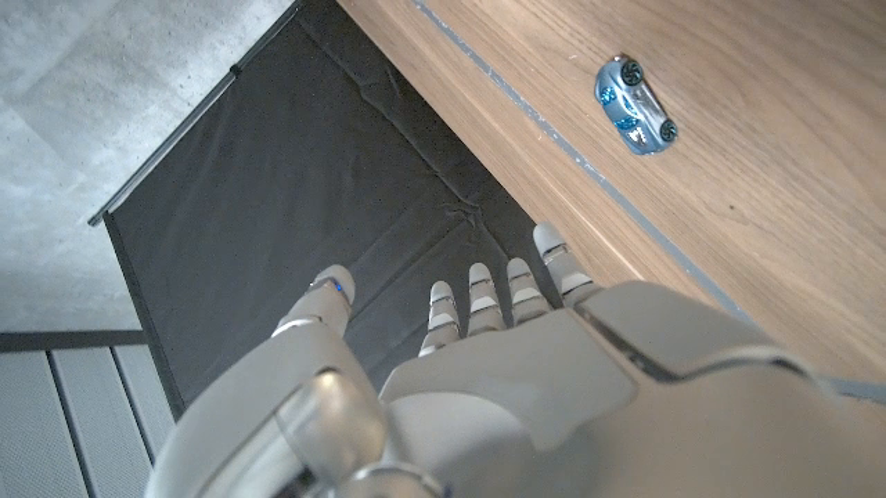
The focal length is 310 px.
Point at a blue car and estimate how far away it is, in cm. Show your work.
Position in the image: (636, 105)
Endpoints: (606, 62), (659, 151)
Apparent span = √((659 − 606)² + (151 − 62)²) = 104 px
True span ≈ 7.1 cm
Depth = focal length × true span / apparent span = 310 × 7.1 / 104 = 21.2 cm
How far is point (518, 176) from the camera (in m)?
0.53
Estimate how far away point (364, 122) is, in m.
0.76
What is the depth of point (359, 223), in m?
0.70
